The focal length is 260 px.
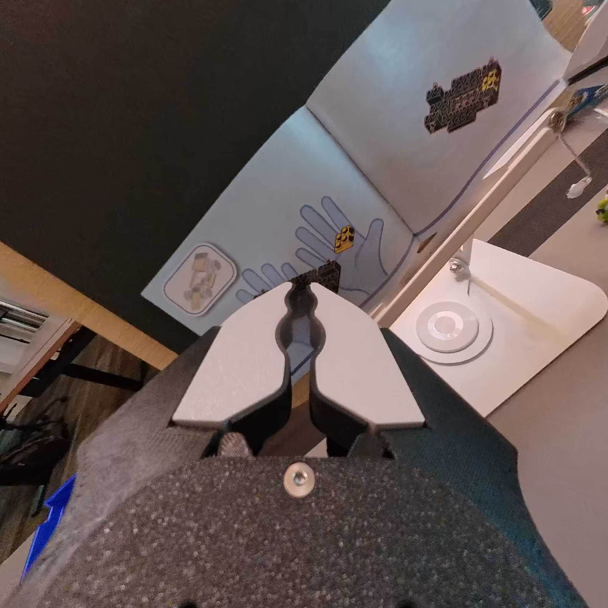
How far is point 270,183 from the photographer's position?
0.132 metres

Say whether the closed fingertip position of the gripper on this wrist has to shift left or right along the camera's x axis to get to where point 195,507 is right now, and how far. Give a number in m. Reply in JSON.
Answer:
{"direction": "left", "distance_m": 0.018}

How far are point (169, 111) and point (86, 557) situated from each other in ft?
0.504

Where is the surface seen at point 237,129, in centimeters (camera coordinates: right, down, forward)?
(-3.3, -8.6, 12.6)

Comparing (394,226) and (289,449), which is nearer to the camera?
(394,226)

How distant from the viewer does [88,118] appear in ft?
0.372

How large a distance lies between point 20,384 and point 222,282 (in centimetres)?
196.8

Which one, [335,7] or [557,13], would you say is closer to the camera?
[335,7]

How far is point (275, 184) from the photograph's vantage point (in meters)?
0.133

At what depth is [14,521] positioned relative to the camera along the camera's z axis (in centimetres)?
228.8

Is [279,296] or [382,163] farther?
[382,163]

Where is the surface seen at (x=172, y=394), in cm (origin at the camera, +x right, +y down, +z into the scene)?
(-3.5, 2.4, 6.9)

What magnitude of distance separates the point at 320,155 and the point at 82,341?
184.5 centimetres

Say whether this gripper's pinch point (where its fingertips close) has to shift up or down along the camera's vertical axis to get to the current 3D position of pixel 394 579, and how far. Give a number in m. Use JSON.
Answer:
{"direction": "down", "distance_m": 0.050}

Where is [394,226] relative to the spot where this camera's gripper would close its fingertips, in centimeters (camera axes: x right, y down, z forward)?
(5.5, -3.7, 0.8)

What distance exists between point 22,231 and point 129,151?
6.2cm

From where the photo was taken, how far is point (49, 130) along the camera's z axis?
0.366 feet

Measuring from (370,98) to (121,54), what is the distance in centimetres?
11.7

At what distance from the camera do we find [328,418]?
0.230ft

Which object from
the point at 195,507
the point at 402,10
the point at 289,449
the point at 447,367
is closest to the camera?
the point at 195,507

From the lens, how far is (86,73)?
110 millimetres

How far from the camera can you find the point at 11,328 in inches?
142.79

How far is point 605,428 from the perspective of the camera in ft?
0.637

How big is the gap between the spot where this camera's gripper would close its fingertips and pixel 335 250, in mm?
29

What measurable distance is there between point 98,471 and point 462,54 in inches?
9.14

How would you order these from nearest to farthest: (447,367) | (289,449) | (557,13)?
1. (557,13)
2. (447,367)
3. (289,449)

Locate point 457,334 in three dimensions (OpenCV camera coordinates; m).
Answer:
(0.165, 0.033, 0.276)
